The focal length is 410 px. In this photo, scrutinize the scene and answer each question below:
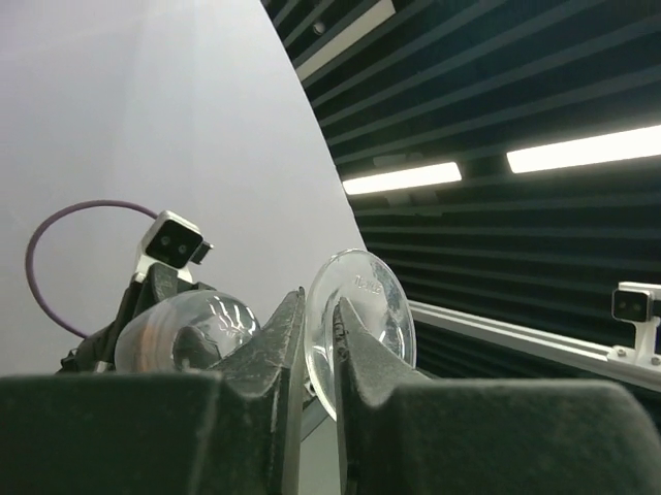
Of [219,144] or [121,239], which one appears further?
[219,144]

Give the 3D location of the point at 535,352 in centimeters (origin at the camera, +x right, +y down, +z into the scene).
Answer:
(37.5, 18.0, 70.7)

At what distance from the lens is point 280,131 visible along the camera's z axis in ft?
2.948

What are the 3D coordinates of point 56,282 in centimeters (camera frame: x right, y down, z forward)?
(-48.2, 5.7, 72.4)

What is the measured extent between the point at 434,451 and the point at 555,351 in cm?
75.3

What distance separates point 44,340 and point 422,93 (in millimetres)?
2252

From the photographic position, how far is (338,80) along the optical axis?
2832 mm

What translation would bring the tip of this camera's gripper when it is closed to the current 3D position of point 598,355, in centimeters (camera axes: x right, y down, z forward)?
(40.4, 13.4, 43.4)

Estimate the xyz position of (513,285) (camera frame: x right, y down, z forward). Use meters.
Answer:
(1.281, 0.234, 2.703)

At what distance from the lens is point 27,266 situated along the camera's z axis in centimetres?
70.0

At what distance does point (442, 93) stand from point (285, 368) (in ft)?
8.085

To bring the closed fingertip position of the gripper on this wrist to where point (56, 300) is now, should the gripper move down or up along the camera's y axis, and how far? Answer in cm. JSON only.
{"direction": "down", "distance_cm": 7.2}

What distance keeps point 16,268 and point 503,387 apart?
86.4 cm

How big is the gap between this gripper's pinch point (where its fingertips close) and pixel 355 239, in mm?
885

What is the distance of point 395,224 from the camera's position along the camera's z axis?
331.4 centimetres

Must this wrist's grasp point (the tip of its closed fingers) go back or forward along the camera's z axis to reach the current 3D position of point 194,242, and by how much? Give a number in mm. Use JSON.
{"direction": "forward", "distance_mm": 233}

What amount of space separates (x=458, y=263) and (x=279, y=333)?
10.096 feet

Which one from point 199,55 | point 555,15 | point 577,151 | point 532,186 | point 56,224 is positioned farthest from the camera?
point 532,186

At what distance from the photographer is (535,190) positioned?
2.224 meters

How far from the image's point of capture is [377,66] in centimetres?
246.4

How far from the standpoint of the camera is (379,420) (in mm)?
45

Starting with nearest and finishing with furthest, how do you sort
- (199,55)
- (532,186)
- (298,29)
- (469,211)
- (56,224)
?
(56,224), (199,55), (532,186), (469,211), (298,29)

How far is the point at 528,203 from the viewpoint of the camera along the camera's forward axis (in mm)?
2282

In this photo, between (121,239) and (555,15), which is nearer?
(121,239)

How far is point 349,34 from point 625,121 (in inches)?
62.46

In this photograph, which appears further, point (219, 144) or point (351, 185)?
point (351, 185)

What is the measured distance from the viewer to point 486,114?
214.5 centimetres
